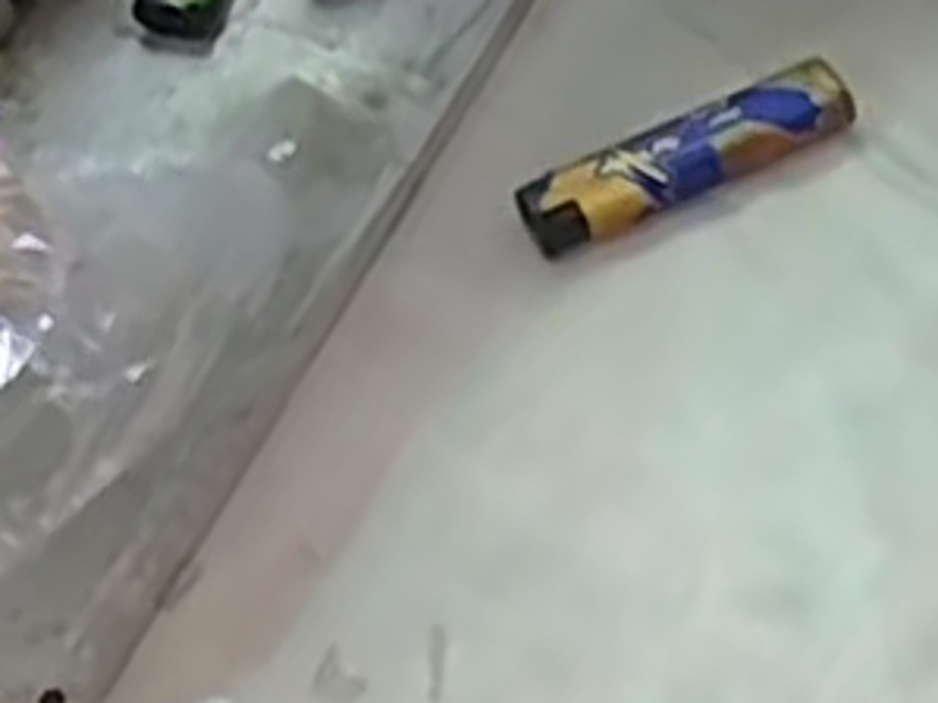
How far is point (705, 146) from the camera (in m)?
0.438
